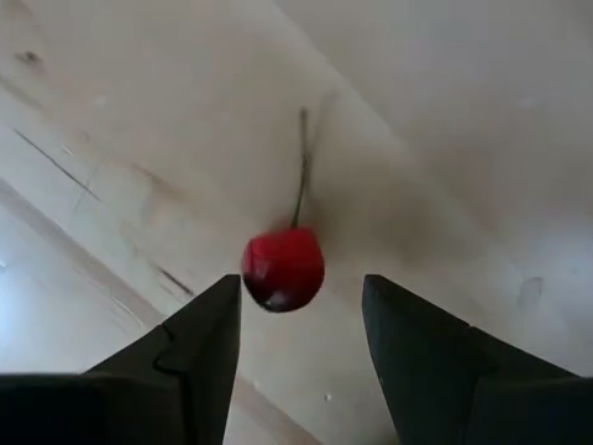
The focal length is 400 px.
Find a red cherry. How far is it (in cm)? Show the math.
Pixel: (283, 265)
Edges: (275, 231), (291, 309)
Size in pixels = √((291 − 275)² + (309 − 231)²) = 80 px
Real size ≈ 2.2 cm
Depth = focal length × real size / size in pixels = 400 × 2.2 / 80 = 11.0 cm
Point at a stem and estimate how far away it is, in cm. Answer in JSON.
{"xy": [304, 113], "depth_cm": 10.7}
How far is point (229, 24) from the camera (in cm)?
10.1
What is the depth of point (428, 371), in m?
0.07
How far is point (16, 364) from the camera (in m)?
0.14
